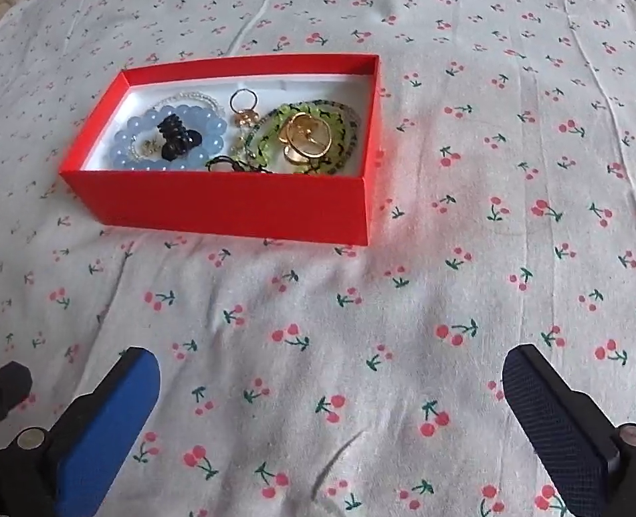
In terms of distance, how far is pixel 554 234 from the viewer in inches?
7.60

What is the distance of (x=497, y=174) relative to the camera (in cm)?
22.0

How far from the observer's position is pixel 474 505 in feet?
0.45

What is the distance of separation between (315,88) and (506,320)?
165 mm

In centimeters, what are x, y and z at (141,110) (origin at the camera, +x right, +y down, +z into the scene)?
(-11.9, -9.7, 24.5)

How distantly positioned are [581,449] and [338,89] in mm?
213

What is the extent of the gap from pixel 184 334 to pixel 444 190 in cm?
16.2

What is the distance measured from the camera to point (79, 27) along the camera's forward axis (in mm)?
413

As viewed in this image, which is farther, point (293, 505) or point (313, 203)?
point (313, 203)

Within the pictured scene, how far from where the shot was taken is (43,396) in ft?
0.63

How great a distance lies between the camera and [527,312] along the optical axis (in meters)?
0.18

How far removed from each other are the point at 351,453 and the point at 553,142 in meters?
0.22

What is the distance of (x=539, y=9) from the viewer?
0.29 meters

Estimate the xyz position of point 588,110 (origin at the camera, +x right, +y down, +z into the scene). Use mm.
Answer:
(186, -99, 225)

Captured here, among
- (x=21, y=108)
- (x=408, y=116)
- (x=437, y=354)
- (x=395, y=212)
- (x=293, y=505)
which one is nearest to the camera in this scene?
(x=293, y=505)

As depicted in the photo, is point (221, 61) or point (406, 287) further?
point (221, 61)

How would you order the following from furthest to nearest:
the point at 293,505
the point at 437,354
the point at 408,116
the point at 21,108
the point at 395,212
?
the point at 21,108
the point at 408,116
the point at 395,212
the point at 437,354
the point at 293,505

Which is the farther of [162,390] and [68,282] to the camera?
[68,282]

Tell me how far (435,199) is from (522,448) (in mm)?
138

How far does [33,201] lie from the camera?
0.27 m

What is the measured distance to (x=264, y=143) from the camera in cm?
21.1

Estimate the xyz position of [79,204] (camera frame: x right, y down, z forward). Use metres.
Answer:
(-0.170, -0.035, 0.257)

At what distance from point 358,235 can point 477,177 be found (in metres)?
0.08
